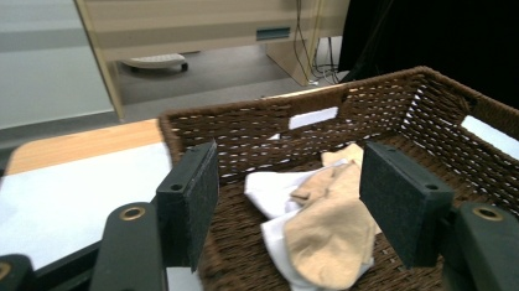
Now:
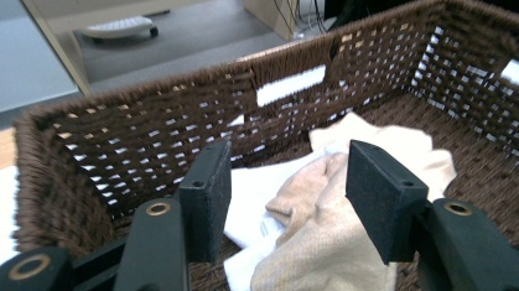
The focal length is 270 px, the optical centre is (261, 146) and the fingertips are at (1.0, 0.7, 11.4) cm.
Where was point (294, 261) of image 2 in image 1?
[309, 216]
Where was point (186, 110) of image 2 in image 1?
[244, 125]
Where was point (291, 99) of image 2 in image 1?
[312, 127]
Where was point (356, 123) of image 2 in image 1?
[357, 150]
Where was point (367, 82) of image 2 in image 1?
[366, 122]
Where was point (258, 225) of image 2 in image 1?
[284, 206]
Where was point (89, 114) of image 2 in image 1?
[193, 118]
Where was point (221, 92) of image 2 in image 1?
[268, 116]
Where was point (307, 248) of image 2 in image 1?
[319, 209]
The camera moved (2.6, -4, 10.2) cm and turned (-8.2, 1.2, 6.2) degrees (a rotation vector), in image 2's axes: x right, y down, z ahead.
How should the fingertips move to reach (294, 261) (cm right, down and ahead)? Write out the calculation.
Same point in image 1: (309, 216)
Lens distortion: small
With the camera's turn undone = (309, 216) rotated by (8.2, -1.2, -6.2) degrees = (307, 171)
Disparity in y = 171 − 261 = -90 px
Pixels from centre = 171 − 146 = 25 px
Depth = (focal length × move down − pixels from centre × move ahead) / disparity = (270 × (-4) − 25 × 10.2) / (-90) = (-1080 − 255) / (-90) = -1335 / (-90) = 14.8 cm
Right of the camera = (x − centre x) × depth / focal length = (294 − 261) × 14.8 / 270 = 1.8 cm
Down from the camera = (y − centre y) × depth / focal length = (261 − 146) × 14.8 / 270 = 6.3 cm
From the fingertips = (right, down, depth) − fingertips = (1.8, 6.3, 14.8) − (1.0, 0.7, 11.4) = (0.8, 5.6, 3.4) cm
Between the fingers? no
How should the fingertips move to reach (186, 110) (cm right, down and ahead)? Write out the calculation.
Same point in image 1: (244, 125)
Lens distortion: small
With the camera's turn undone = (244, 125) rotated by (8.2, -1.2, -6.2) degrees = (234, 88)
Disparity in x = 234 − 186 = 48 px
Pixels from centre = 234 − 261 = -27 px
Depth = (focal length × move right − pixels from centre × move ahead) / disparity = (270 × 2.6 − (-27) × 10.2) / 48 = (702 − (-275.4)) / 48 = 977.4 / 48 = 20.4 cm
Right of the camera = (x − centre x) × depth / focal length = (186 − 261) × 20.4 / 270 = -5.7 cm
Down from the camera = (y − centre y) × depth / focal length = (110 − 146) × 20.4 / 270 = -2.7 cm
From the fingertips = (right, down, depth) − fingertips = (-5.7, -2.7, 20.4) − (1.0, 0.7, 11.4) = (-6.7, -3.4, 9.0) cm
Between the fingers? no
